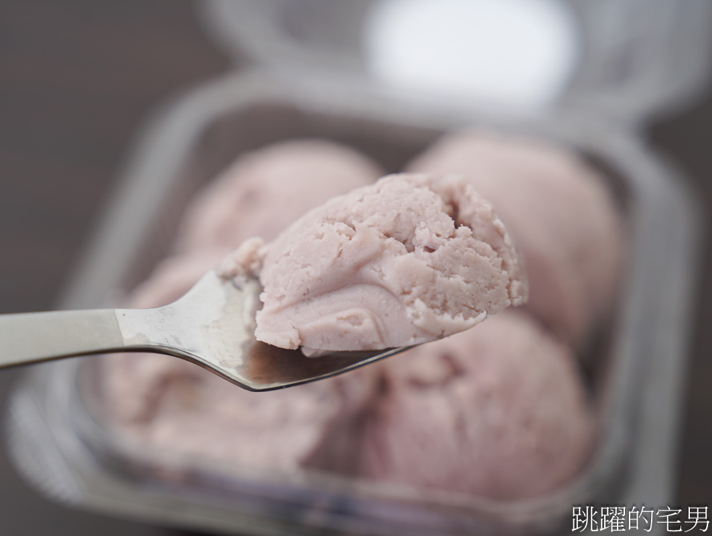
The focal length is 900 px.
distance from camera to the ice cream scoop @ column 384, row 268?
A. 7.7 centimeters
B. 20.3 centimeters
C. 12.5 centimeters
C.
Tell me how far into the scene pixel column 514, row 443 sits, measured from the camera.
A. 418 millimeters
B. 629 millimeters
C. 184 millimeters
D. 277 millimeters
C.
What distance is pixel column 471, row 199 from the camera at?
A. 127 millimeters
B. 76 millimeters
A.
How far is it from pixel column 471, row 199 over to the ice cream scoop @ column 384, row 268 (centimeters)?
1.6 centimeters
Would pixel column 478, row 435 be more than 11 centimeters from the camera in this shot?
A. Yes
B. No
A.
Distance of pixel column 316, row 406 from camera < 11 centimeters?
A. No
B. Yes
A.
